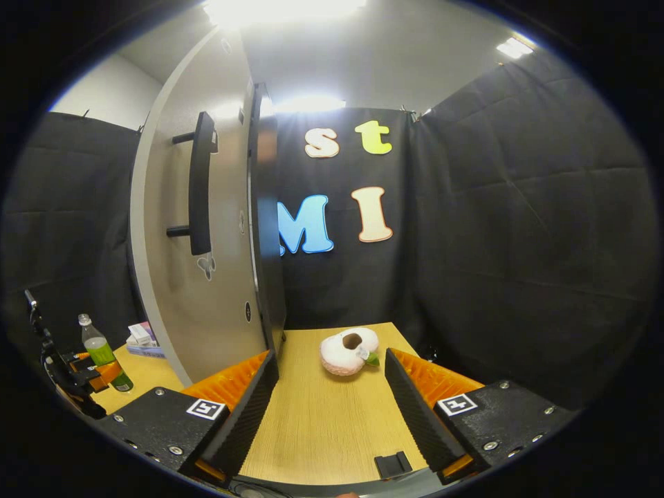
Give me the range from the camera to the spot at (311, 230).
99.2 cm.

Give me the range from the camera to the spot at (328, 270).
99.5 cm.

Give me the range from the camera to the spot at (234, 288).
30.7 cm.

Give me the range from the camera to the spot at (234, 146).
31.6 cm.

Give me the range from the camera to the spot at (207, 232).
15.9 cm.

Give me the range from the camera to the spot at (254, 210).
42.3 cm.

